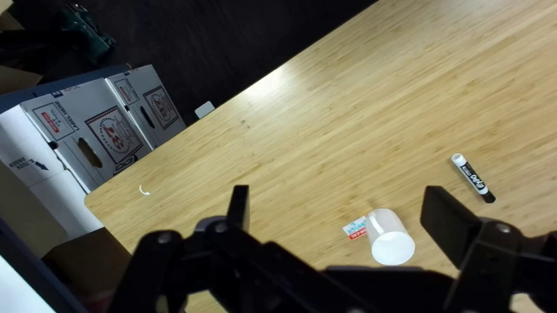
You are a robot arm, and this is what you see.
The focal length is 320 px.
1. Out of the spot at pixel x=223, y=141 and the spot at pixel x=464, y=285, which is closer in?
The spot at pixel x=464, y=285
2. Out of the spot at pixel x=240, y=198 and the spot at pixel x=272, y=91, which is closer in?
The spot at pixel x=240, y=198
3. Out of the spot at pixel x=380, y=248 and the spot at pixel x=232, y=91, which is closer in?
The spot at pixel x=380, y=248
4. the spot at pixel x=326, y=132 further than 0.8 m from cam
No
